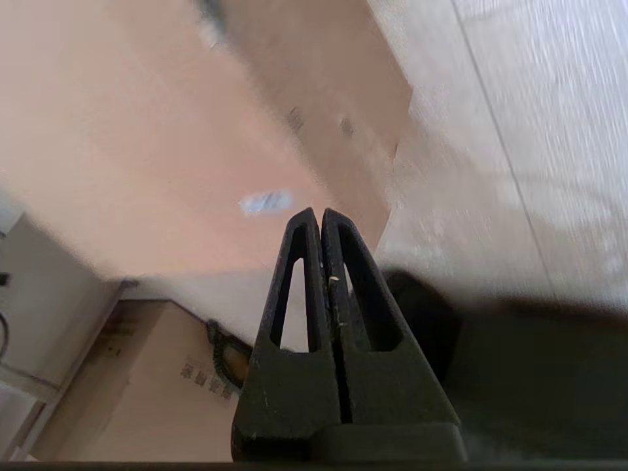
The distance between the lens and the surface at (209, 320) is 1.053 meters.
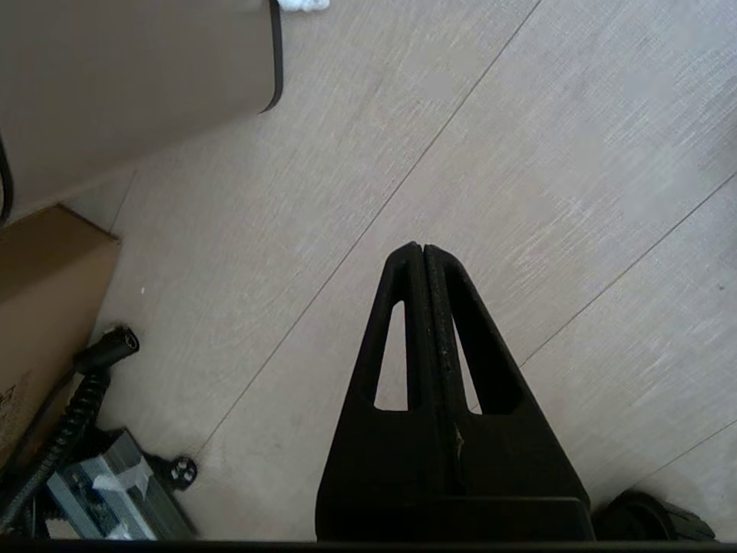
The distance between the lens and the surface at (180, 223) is 0.503 meters.
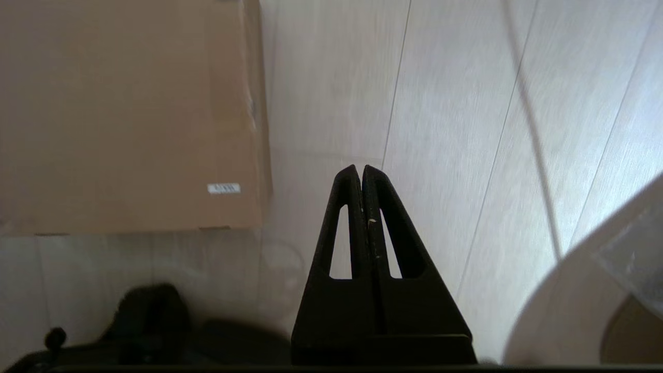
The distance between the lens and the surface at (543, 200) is 0.651 meters.
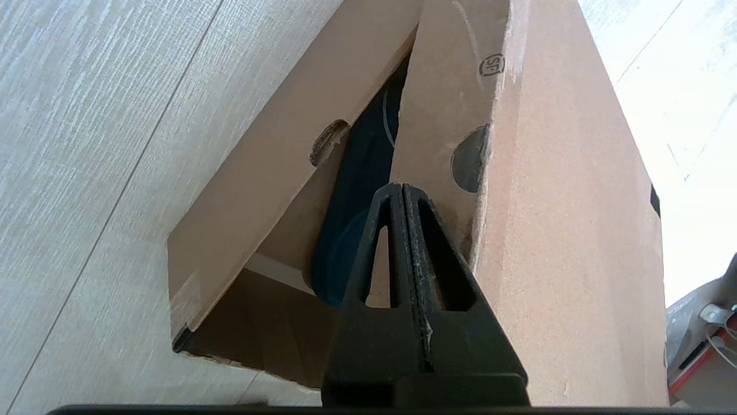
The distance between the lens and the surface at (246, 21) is 0.268 meters.
